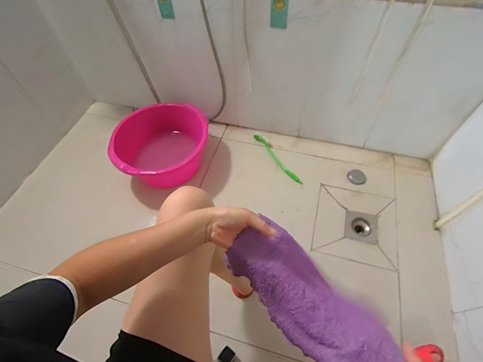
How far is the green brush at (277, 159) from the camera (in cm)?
124.9
